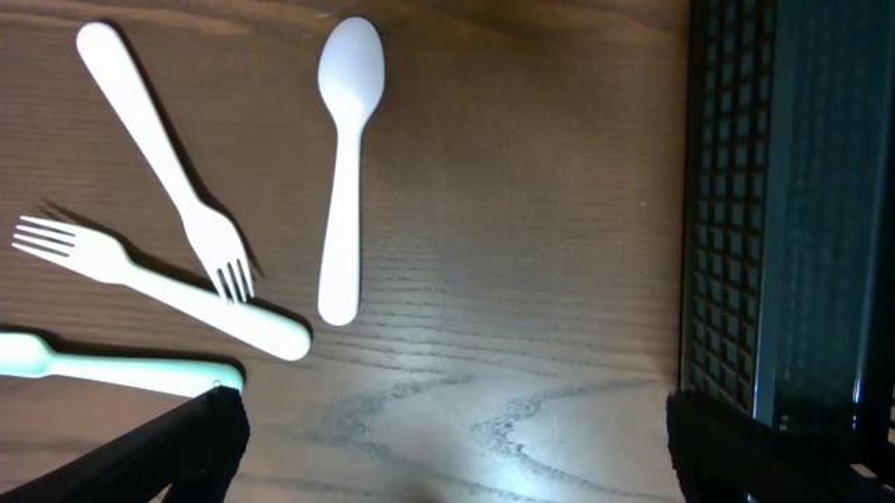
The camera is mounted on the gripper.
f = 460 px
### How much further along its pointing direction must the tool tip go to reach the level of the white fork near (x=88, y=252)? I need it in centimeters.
About 14.8 cm along the axis.

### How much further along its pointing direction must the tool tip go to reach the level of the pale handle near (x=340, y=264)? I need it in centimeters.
About 14.8 cm along the axis.

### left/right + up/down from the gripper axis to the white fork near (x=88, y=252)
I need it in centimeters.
In the gripper's own frame, pointing the fingers straight at the white fork near (x=88, y=252) calls for a shift of 19.6 cm to the left and 3.5 cm down.

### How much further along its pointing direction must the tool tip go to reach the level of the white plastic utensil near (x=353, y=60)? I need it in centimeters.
About 17.6 cm along the axis.

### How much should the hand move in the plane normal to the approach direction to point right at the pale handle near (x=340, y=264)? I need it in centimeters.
Aligning the claw with the pale handle near (x=340, y=264) in the end effector's frame takes 5.9 cm to the left and 4.2 cm down.

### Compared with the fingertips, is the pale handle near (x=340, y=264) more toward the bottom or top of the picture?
The pale handle near (x=340, y=264) is closer to the top edge than the fingertips.

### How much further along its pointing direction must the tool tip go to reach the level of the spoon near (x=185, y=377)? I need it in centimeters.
About 12.5 cm along the axis.

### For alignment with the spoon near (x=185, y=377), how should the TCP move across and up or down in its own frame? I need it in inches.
The in-plane displacement from the gripper axis to the spoon near (x=185, y=377) amounts to 5.9 in to the left and 4.0 in down.

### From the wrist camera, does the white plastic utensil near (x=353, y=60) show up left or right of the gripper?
Left!

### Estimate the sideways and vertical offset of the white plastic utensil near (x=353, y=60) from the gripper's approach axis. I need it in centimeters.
Go 4.9 cm to the left and 5.9 cm up.

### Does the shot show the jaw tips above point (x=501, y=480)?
Yes.

